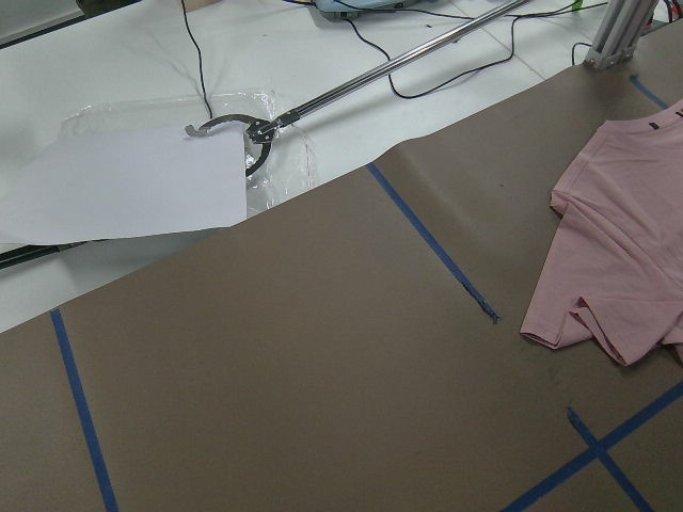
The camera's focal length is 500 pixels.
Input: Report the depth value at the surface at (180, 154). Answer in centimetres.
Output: 77.1 cm
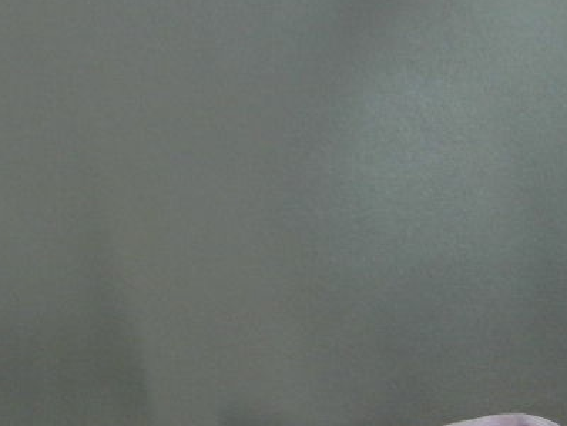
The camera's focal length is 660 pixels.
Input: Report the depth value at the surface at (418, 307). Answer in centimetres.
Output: 27.7 cm
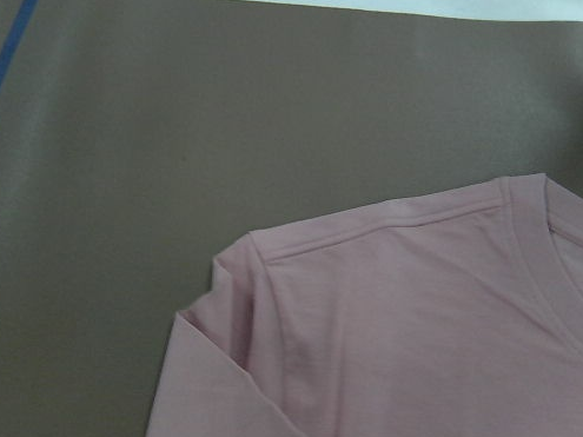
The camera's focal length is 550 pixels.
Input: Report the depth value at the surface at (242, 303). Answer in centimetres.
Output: 25.9 cm
